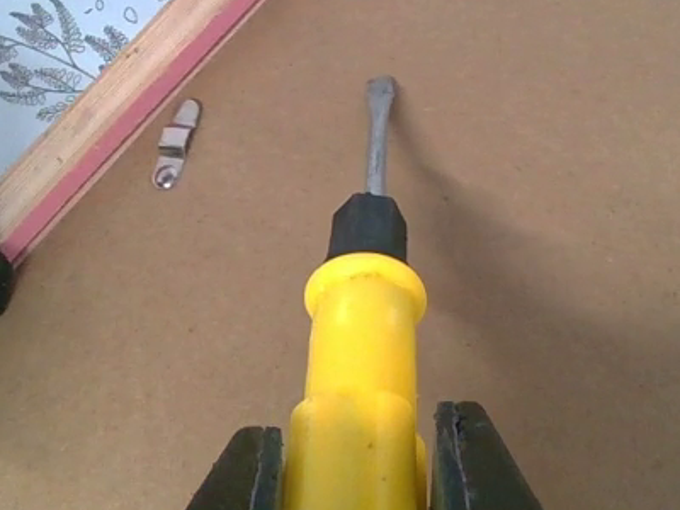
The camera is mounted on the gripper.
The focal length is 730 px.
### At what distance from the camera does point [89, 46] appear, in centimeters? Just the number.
21.0

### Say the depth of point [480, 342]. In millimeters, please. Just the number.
146

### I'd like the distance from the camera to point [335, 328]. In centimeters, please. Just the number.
10.5

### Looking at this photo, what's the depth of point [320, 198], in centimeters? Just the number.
16.4

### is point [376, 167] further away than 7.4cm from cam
yep

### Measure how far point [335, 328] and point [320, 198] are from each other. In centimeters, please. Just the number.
6.4

